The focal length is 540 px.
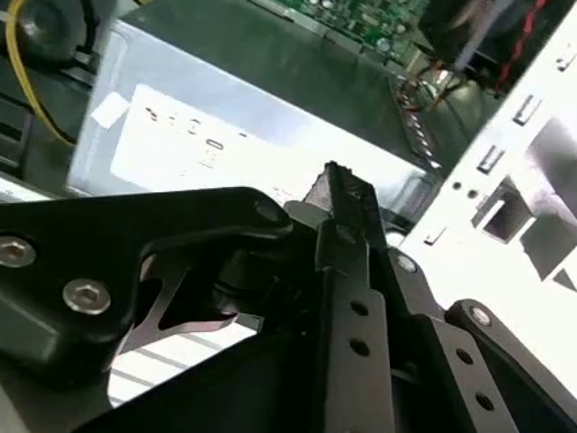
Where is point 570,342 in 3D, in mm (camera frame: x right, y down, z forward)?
(250, 111, 460)

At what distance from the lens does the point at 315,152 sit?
0.714ft

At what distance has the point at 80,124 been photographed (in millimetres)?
316

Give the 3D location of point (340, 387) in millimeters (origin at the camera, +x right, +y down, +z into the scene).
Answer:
(7, 24, 74)

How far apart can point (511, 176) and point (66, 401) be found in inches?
14.32

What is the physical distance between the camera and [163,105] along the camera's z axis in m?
0.212

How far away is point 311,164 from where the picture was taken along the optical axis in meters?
0.220

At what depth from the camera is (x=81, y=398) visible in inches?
2.94

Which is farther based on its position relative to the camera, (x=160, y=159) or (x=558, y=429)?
(x=160, y=159)

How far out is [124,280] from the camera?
0.082 metres

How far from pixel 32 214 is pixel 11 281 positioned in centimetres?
1.6

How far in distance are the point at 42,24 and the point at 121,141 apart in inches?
7.17

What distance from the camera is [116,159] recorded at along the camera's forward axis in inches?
8.84

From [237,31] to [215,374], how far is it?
0.703ft

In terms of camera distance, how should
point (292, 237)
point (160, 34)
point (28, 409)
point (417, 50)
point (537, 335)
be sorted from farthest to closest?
point (537, 335)
point (417, 50)
point (160, 34)
point (292, 237)
point (28, 409)

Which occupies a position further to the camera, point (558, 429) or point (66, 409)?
point (558, 429)

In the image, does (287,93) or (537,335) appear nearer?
(287,93)

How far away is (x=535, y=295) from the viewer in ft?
1.431

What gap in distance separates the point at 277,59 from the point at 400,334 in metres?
0.175

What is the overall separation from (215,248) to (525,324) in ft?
1.376

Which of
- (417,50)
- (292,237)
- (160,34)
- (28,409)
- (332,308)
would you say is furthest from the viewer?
(417,50)

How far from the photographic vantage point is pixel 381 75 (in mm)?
327

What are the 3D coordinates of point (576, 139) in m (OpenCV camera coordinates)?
(0.198, -0.053, 0.361)
